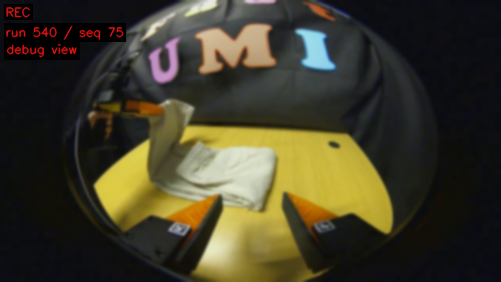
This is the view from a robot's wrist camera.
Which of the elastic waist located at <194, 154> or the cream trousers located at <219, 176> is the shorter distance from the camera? the cream trousers
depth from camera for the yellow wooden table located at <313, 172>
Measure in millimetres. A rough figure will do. 328 millimeters
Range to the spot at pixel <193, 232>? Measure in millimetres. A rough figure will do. 62 millimeters
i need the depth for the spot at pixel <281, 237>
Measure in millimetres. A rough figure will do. 172 millimeters
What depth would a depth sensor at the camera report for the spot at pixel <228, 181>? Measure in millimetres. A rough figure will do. 271 millimeters
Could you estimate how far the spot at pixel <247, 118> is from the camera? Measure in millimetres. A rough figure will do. 621 millimeters
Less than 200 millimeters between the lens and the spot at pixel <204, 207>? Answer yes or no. yes
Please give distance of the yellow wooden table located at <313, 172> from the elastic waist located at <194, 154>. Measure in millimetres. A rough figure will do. 357 millimeters
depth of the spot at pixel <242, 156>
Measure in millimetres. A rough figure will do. 365 millimeters
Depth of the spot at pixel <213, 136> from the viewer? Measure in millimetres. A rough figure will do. 592 millimeters
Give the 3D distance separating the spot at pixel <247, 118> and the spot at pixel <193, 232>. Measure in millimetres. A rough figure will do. 599 millimeters
